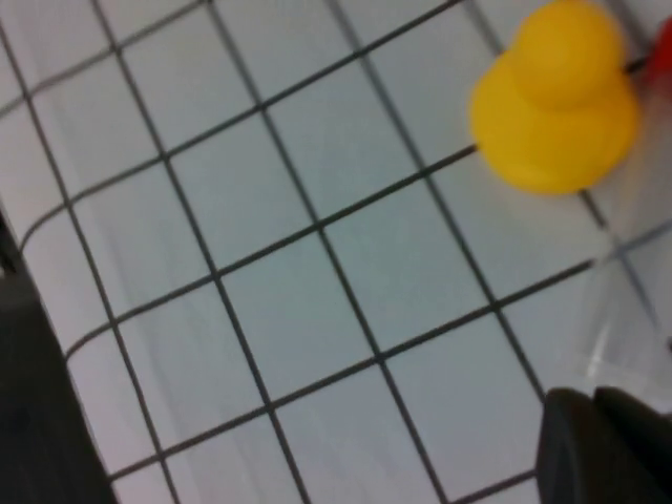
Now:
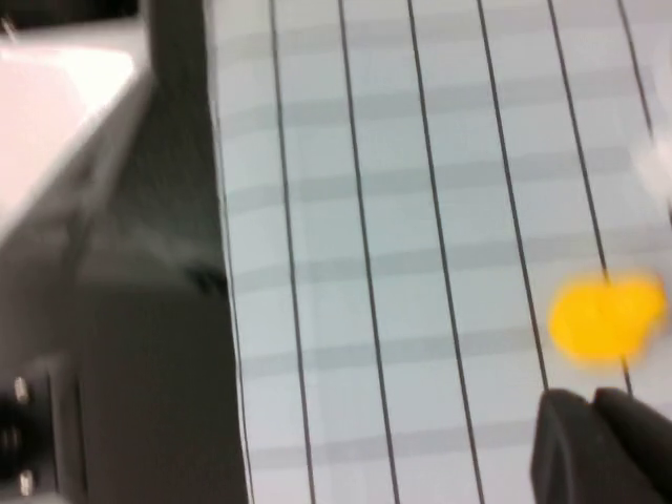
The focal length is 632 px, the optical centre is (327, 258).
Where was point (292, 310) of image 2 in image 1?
[92, 278]
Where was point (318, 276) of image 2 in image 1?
[115, 220]
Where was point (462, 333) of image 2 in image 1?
[329, 234]
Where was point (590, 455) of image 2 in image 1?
on the gripper
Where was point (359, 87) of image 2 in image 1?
out of view
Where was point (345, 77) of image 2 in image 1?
out of view
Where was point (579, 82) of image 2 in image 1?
out of view
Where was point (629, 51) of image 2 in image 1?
out of view
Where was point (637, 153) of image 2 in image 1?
out of view
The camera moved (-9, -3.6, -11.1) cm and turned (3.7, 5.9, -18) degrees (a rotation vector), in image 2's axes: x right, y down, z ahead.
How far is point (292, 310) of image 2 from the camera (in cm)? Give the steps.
Same point in image 1: (92, 278)
Lens distortion: small
Corrected for the turn = (92, 278) rotated by (-3.7, -5.9, 18) degrees = (15, 233)
Parallax in x = 15 - 292 = -277 px
Pixels from centre = 15 - 327 = -312 px
Depth = (focal length × move right - pixels from centre × move ahead) / parallax = (632 × (-9) - (-312) × (-11.1)) / (-277) = (-5688 - 3463.2) / (-277) = -9151.2 / (-277) = 33.0 cm
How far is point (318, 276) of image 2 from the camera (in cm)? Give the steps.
Same point in image 1: (115, 220)
Lens distortion: small
Corrected for the turn = (115, 220) rotated by (-3.7, -5.9, 18) degrees = (59, 183)
Parallax in x = 59 - 318 = -259 px
Pixels from centre = 59 - 327 = -268 px
Depth = (focal length × move right - pixels from centre × move ahead) / parallax = (632 × (-9) - (-268) × (-11.1)) / (-259) = (-5688 - 2974.8) / (-259) = -8662.8 / (-259) = 33.4 cm
